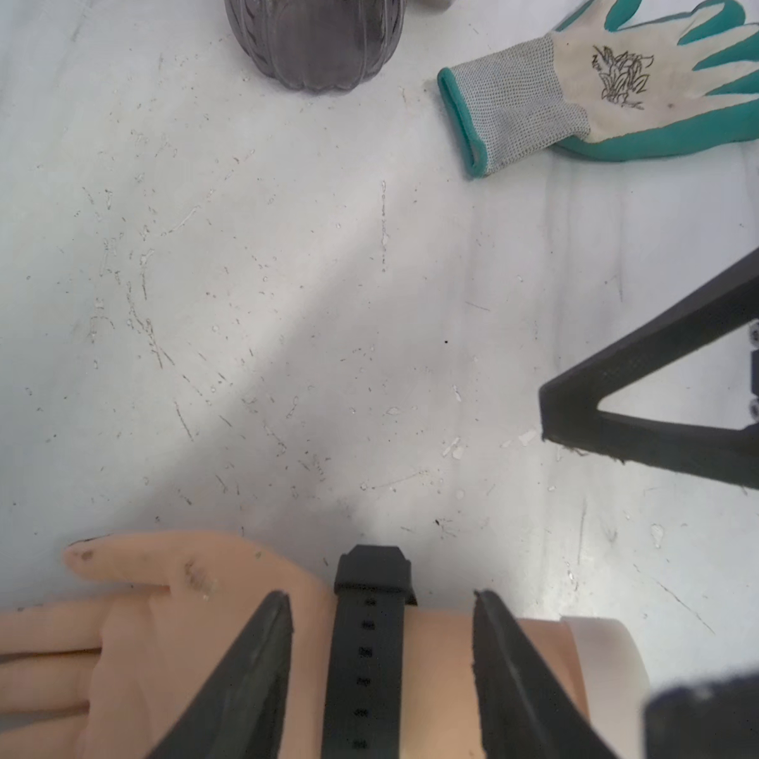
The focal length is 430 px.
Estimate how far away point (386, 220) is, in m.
0.24
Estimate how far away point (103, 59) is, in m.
0.25
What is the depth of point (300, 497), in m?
0.20
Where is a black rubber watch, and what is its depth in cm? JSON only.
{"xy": [369, 675], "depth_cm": 12.9}
